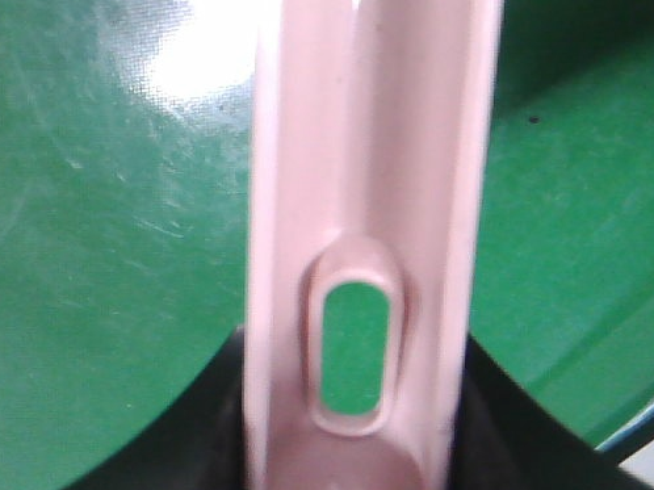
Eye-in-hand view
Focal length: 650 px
Input: Could you check which is nearer to the camera, pixel (457,372) or pixel (242,124)?
Output: Pixel (457,372)
Input: What's the distance from my viewpoint to pixel (460,230)?
Output: About 0.095 meters
Input: Pixel (518,99) is less than 0.07 meters from camera, true? Answer yes or no.
Output: No
Input: How far would I have to move to get from pixel (223,8) to pixel (460,230) in a straight line?
Output: About 0.104 meters
Input: If you stretched a string from pixel (189,9) straight to pixel (242,124), how long would it be?
Output: About 0.034 meters
